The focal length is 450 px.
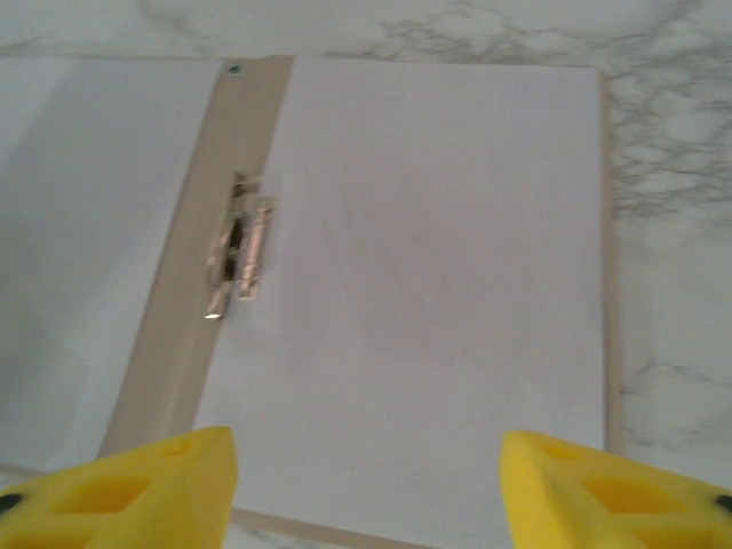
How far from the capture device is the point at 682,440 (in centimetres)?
21.8

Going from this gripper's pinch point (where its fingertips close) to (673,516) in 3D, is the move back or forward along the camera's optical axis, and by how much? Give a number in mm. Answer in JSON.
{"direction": "back", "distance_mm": 33}

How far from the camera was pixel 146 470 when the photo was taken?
0.07 meters

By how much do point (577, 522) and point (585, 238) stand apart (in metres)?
0.23

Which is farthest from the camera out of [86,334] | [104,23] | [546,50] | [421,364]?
[104,23]

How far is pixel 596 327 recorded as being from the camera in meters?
0.24

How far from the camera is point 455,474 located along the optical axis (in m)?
0.23

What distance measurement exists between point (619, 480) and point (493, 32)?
33.1cm

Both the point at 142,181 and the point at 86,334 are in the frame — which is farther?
the point at 142,181

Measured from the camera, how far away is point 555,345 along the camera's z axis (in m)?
0.24

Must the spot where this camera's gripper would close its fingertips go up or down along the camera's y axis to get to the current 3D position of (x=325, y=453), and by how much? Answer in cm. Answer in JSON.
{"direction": "down", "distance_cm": 5.6}

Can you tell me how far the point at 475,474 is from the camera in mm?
225

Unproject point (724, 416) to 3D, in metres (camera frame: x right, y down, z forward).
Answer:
(0.176, 0.068, 0.219)

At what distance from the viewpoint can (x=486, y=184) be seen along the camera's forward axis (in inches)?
11.01

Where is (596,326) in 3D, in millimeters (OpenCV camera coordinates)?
(125, 26, 242)

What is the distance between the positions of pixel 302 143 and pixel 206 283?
114mm

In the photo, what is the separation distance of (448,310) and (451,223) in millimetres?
55

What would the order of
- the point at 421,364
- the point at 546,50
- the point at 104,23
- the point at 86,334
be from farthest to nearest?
the point at 104,23 > the point at 546,50 > the point at 86,334 > the point at 421,364

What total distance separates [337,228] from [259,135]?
95mm

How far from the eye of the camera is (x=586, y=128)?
0.28 m

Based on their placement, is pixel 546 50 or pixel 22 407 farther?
pixel 546 50

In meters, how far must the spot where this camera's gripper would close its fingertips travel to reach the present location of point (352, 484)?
0.15

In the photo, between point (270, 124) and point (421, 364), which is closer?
point (421, 364)

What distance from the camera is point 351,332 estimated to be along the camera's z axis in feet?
0.84

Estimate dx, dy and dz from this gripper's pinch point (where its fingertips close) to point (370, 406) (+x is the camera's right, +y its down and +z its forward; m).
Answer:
(0.002, 0.033, 0.149)

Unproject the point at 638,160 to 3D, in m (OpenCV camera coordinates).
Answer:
(0.167, -0.072, 0.272)

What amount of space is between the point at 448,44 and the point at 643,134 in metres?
0.14
